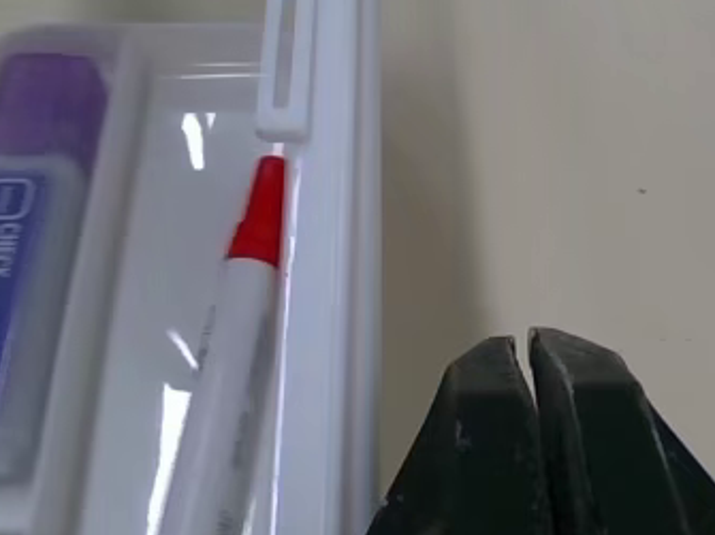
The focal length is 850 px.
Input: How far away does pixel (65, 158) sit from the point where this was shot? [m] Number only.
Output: 0.210
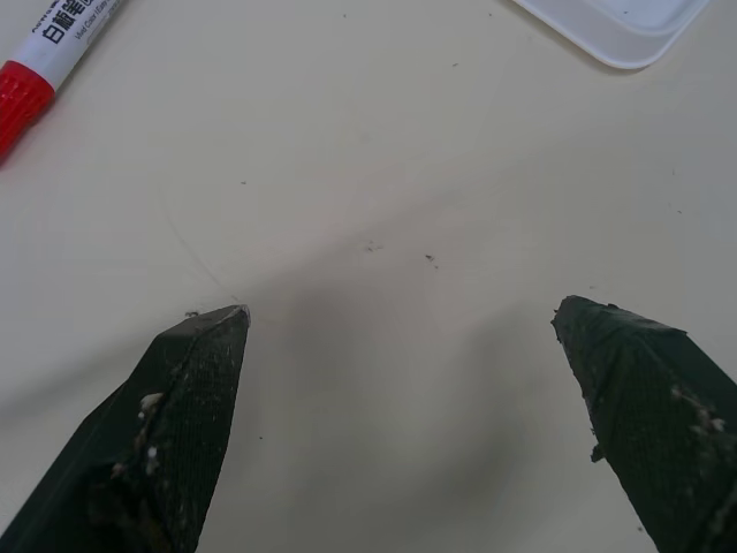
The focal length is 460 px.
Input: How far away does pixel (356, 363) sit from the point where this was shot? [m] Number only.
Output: 0.125
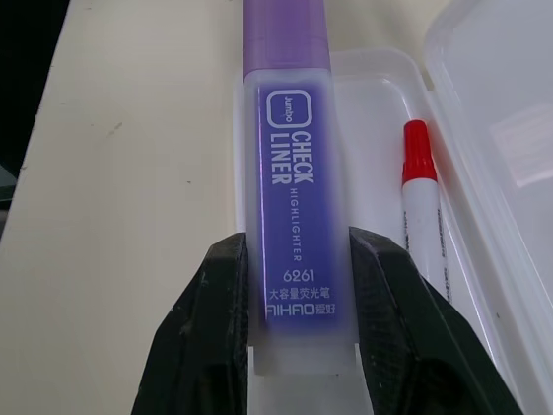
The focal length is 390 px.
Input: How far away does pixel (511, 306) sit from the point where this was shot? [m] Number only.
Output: 0.134
